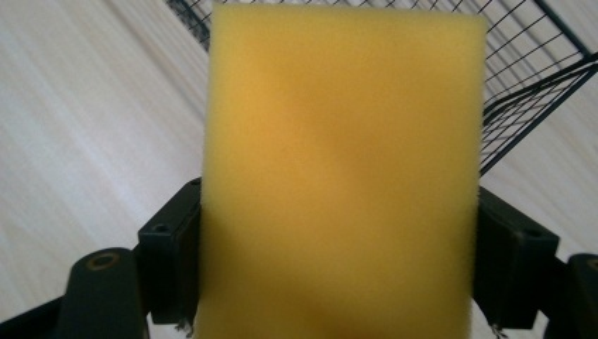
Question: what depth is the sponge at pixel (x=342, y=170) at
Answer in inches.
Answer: 2.7

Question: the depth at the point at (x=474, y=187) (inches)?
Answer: 2.8

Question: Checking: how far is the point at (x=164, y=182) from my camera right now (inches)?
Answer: 8.5

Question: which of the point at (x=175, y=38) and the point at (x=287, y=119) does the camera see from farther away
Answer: point at (x=175, y=38)

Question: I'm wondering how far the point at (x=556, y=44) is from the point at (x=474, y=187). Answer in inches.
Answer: 10.1

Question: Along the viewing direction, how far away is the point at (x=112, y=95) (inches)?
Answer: 8.6

